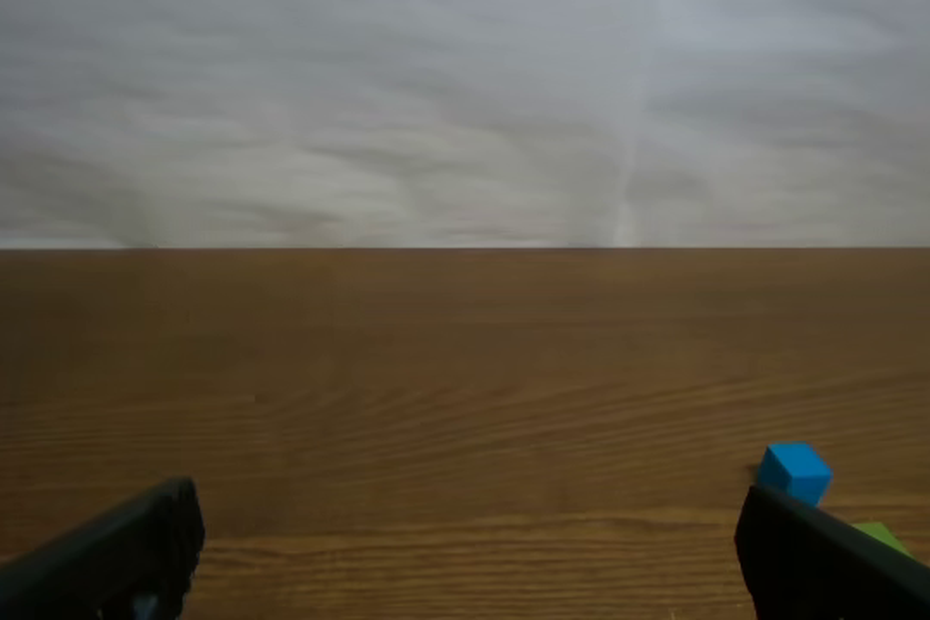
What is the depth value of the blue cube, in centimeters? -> 32.2 cm.
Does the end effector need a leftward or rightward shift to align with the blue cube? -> Right.
